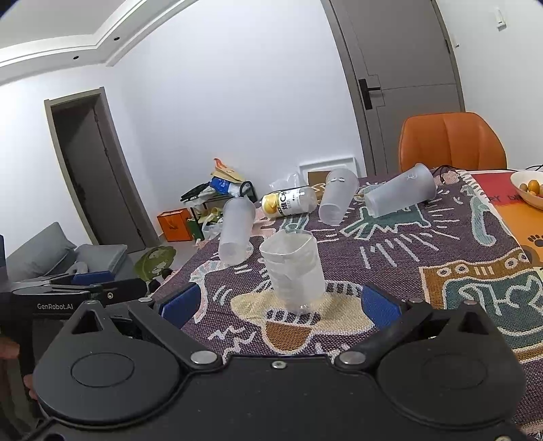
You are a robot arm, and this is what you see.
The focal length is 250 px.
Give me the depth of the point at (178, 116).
212.1 centimetres.
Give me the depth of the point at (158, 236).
286.2 centimetres.
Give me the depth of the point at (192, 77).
189.8 centimetres.
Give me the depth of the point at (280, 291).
31.4 centimetres.
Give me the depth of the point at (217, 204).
232.2 centimetres.
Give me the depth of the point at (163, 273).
213.5 centimetres.
